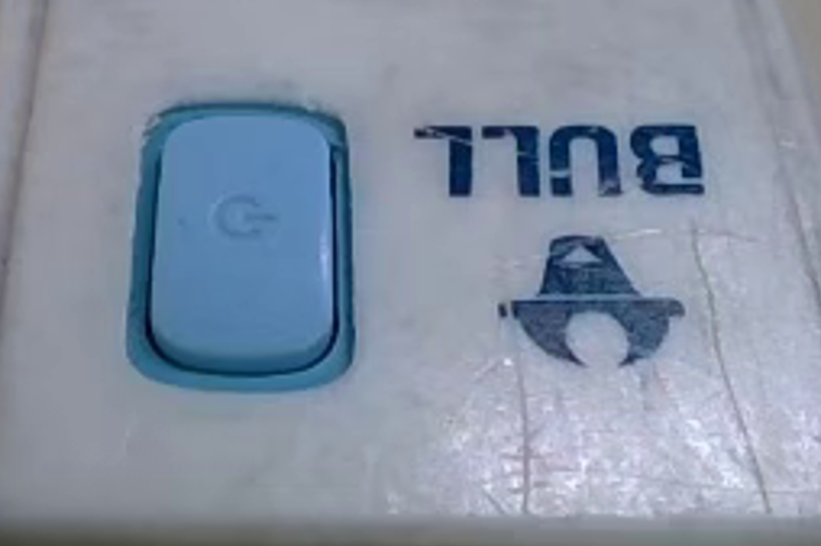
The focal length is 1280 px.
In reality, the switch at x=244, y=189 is 1cm wide.
